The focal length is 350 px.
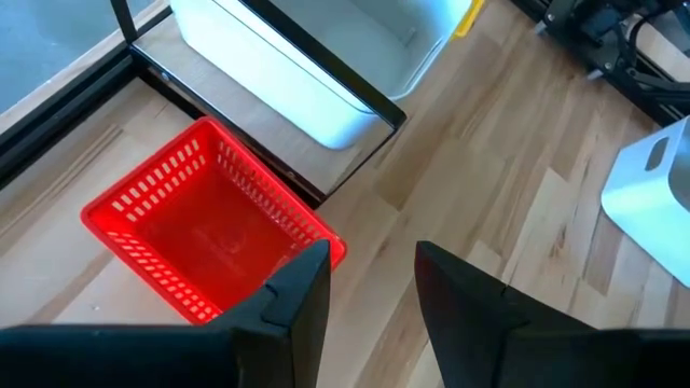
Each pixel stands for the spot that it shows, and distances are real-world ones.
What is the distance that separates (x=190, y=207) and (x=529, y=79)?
1.473ft

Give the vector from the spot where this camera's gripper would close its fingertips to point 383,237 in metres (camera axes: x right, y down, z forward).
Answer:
(0.025, 0.021, 0.235)

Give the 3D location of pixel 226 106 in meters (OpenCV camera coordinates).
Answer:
(-0.098, -0.074, 0.284)

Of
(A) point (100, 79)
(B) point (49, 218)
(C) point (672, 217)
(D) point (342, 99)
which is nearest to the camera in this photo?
(D) point (342, 99)

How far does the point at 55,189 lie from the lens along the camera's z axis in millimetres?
273

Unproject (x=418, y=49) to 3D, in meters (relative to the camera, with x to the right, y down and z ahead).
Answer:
(0.062, -0.130, 0.305)

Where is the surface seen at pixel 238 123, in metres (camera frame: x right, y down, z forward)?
(-0.089, -0.060, 0.284)

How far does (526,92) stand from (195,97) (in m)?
0.41

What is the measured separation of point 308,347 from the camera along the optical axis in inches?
2.83

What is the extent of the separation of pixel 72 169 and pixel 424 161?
324mm

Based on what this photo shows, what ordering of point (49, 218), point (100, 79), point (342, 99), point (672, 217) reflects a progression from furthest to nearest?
point (672, 217) → point (100, 79) → point (49, 218) → point (342, 99)

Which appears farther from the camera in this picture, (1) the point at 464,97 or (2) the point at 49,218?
(1) the point at 464,97

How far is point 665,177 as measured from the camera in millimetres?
372

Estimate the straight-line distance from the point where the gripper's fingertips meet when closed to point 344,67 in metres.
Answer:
0.10

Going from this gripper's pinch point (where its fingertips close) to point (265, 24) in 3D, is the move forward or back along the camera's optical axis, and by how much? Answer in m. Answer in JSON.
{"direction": "forward", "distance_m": 0.056}

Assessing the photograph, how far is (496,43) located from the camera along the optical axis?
0.47m

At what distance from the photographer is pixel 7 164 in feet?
0.85

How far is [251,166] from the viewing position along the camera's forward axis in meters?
0.27

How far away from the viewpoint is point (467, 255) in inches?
14.45

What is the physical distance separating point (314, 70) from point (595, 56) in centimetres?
49.5

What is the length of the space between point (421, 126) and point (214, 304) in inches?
10.89

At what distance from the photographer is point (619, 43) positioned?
18.74 inches

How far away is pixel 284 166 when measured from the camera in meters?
0.29

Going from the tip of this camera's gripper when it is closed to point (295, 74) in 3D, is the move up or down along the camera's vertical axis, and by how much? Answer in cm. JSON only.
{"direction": "up", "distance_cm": 9.3}

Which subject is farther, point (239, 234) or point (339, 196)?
point (339, 196)

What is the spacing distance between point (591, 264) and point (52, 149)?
0.56m

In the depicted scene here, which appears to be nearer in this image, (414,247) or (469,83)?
(414,247)
